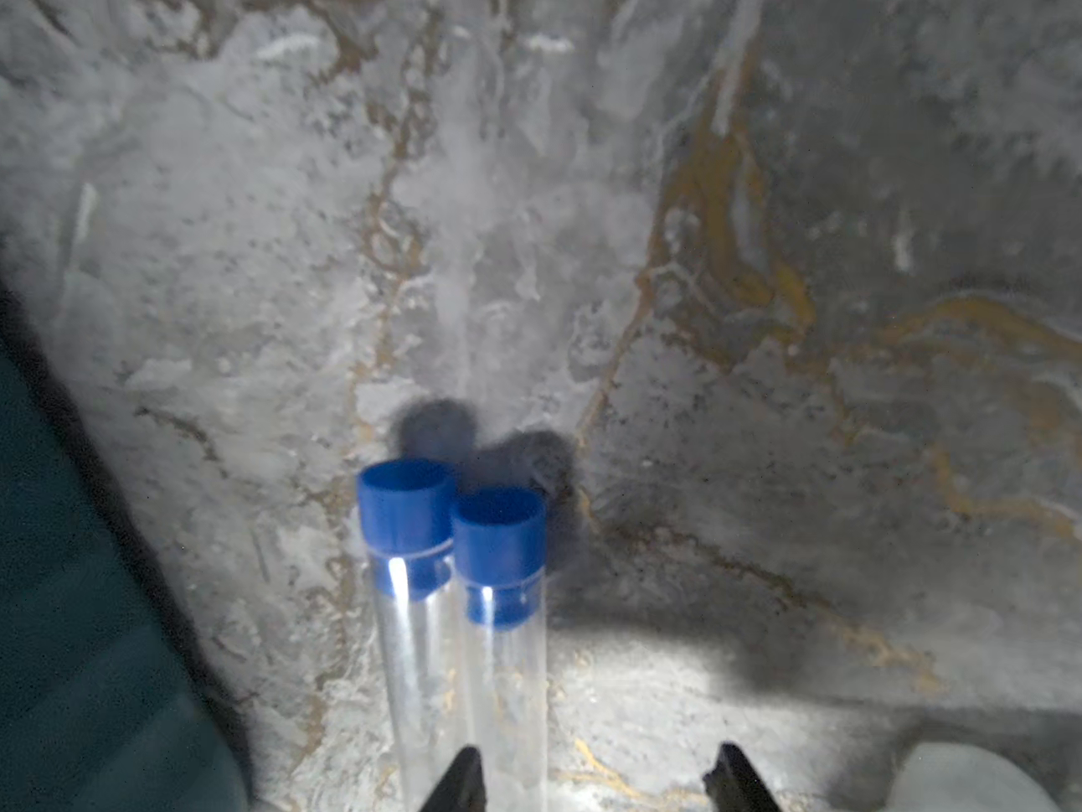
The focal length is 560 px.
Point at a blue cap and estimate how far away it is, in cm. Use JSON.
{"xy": [408, 487], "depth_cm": 8.8}
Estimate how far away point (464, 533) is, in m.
0.086
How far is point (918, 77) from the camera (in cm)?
7.2
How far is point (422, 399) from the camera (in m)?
0.096
